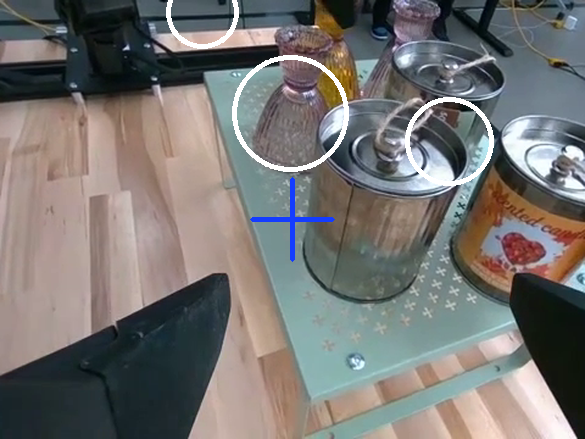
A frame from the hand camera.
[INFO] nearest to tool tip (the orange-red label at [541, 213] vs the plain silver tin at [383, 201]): The plain silver tin
